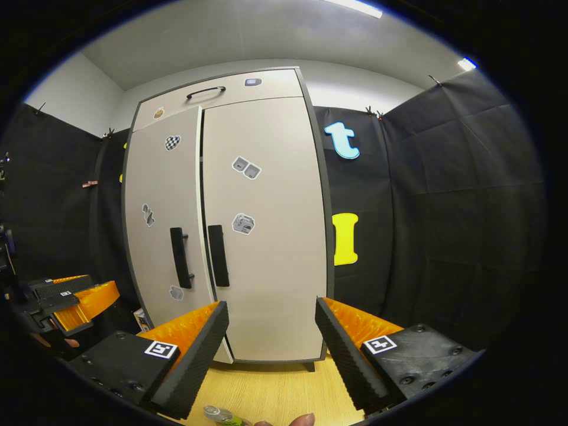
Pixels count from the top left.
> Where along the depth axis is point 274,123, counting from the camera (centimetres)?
About 38.1cm.
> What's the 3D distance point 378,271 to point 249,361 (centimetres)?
About 92.6cm.
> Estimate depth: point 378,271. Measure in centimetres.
About 101.4cm.
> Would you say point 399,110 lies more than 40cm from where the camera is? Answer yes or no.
Yes.
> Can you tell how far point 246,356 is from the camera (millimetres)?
About 385mm.
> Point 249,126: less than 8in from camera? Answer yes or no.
No.
